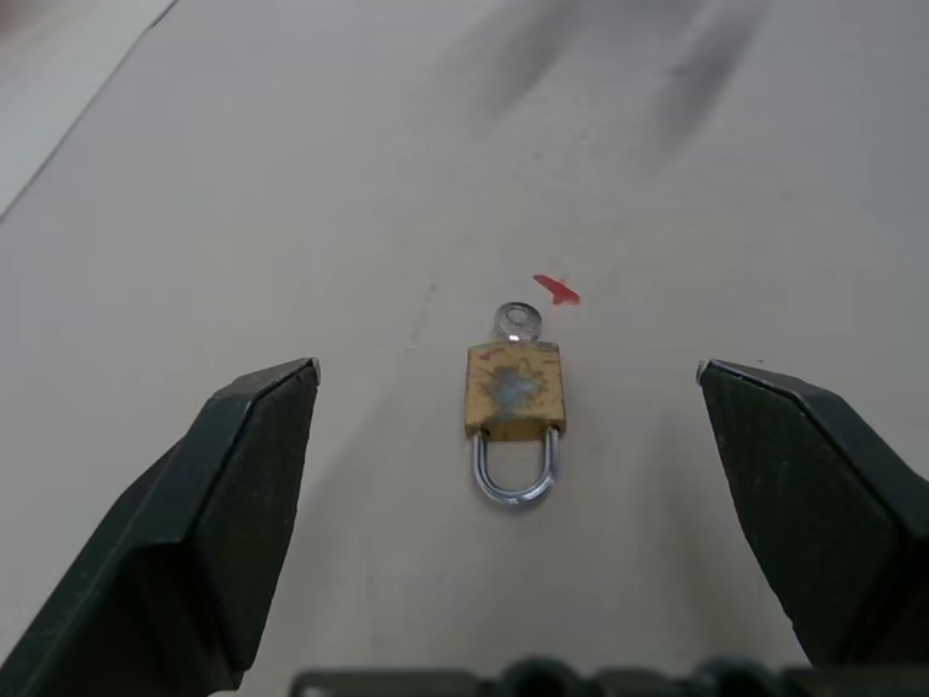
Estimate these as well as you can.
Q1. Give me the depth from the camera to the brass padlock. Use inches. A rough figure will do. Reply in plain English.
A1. The range from the camera to the brass padlock is 5 in.

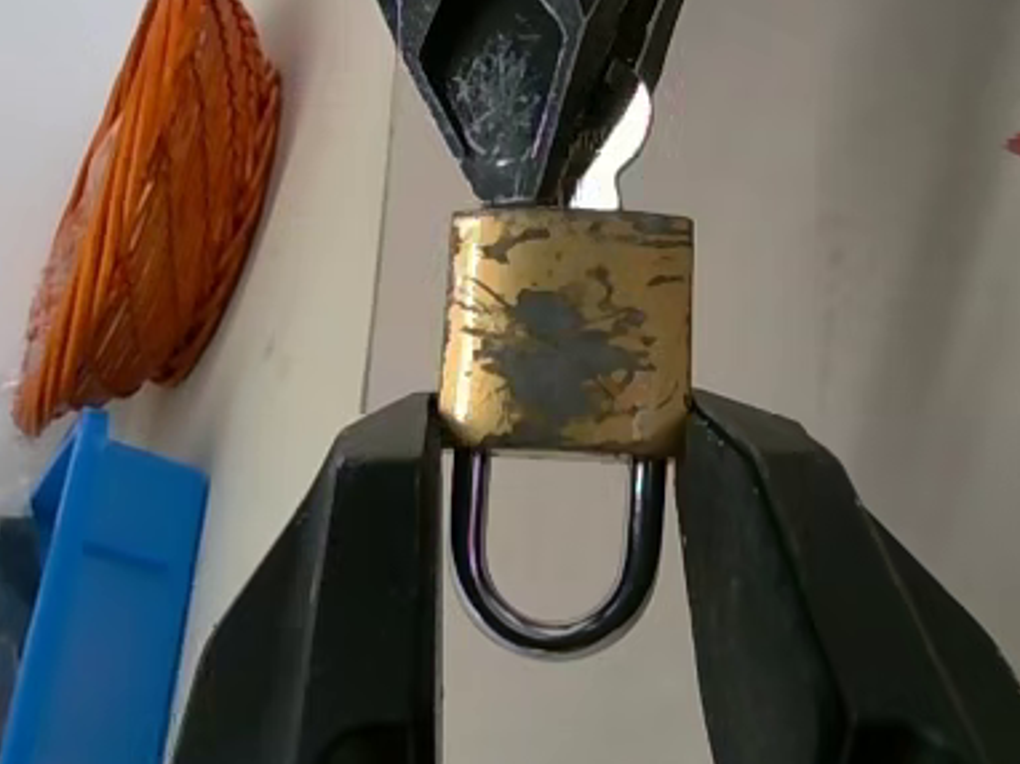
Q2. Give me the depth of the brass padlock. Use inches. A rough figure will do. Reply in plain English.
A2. The range from the camera to the brass padlock is 4 in.

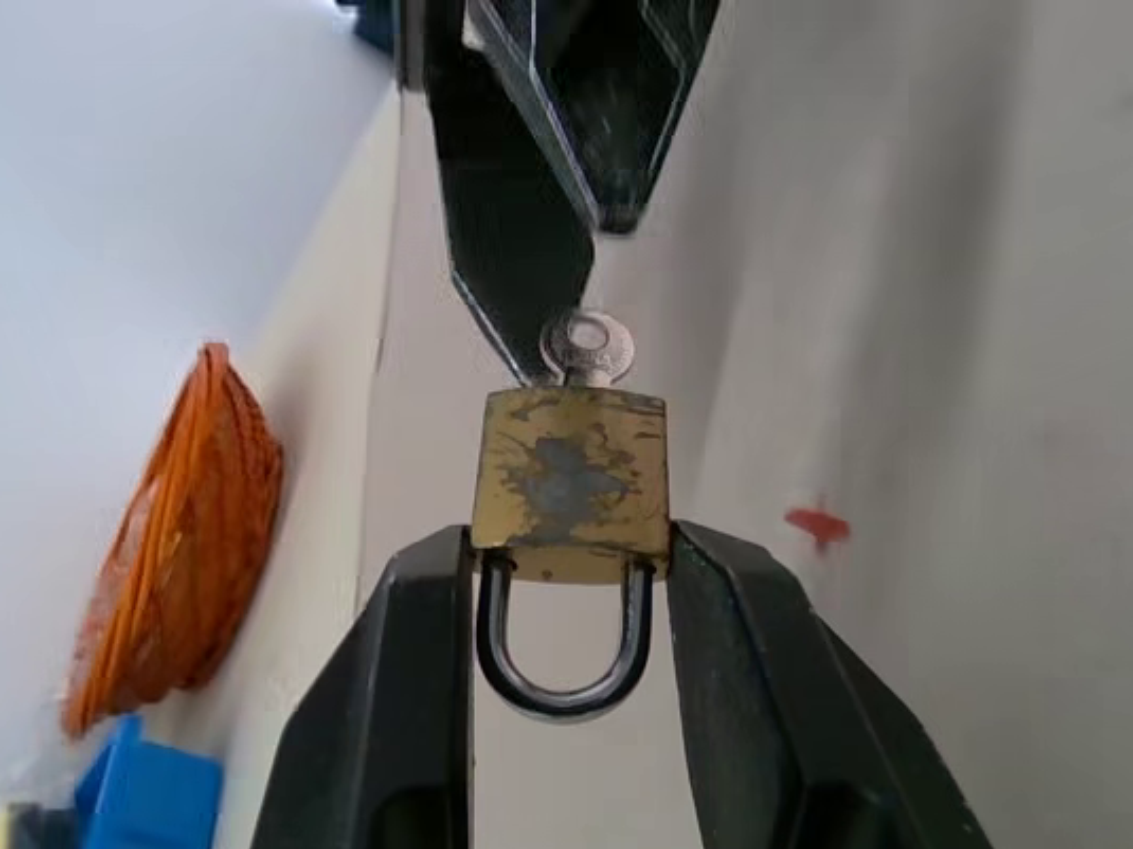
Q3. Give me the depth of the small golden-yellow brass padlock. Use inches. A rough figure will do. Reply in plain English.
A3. The range from the camera to the small golden-yellow brass padlock is 4 in.

